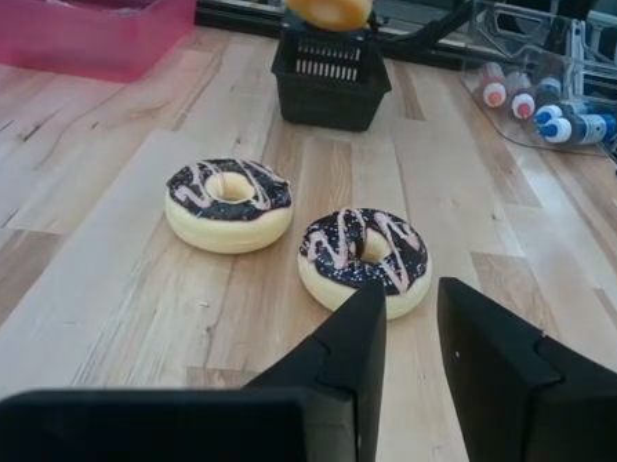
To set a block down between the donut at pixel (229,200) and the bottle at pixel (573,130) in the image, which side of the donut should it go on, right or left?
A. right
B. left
A

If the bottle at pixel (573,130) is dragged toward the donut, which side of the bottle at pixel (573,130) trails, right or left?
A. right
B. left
A

